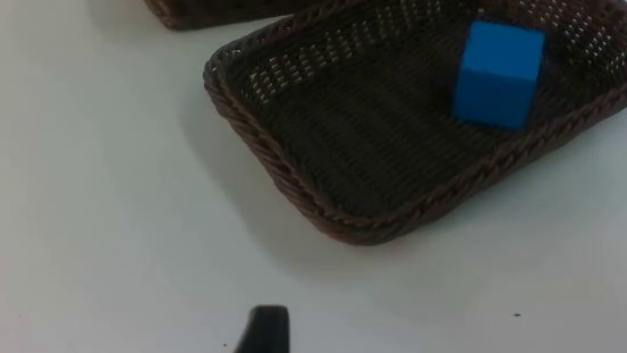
How much length does the blue cube at pixel x=502, y=58 have? -> 7 centimetres
What's the distance to the blue cube at pixel x=502, y=58 from the camera position? -> 47 centimetres
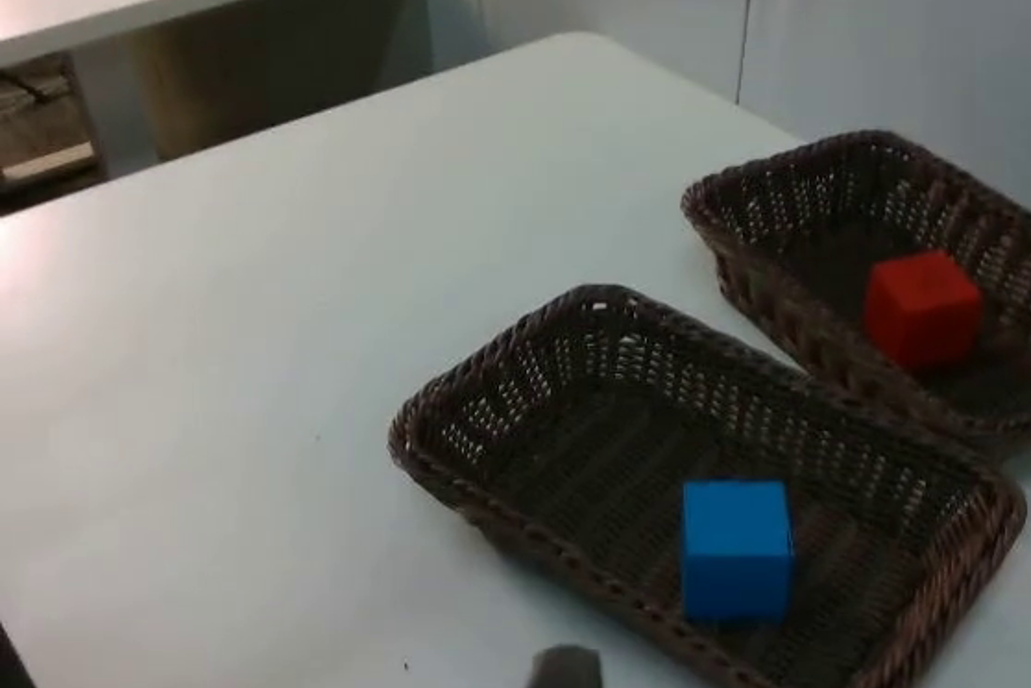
What's the distance to the blue cube at pixel x=736, y=529 from the camera position? -> 54 centimetres
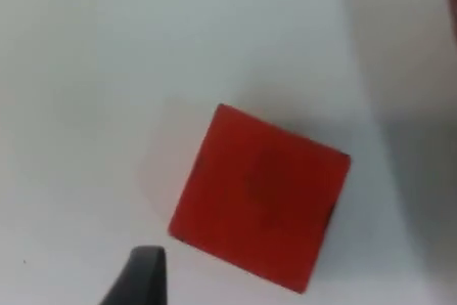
What's the distance to the red cube at pixel x=257, y=203 from the camera position? -> 21 centimetres
